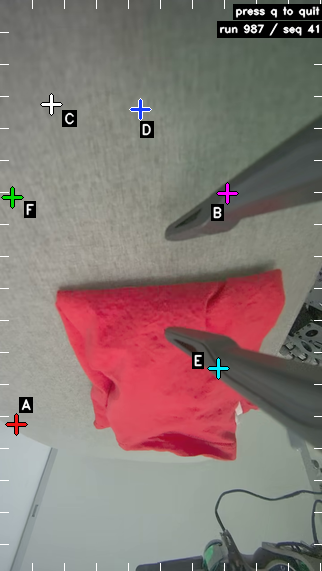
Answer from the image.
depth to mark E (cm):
7.6
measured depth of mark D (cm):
8.4
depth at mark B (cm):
7.0
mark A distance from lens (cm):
42.0
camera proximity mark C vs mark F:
mark C
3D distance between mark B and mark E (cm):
5.9
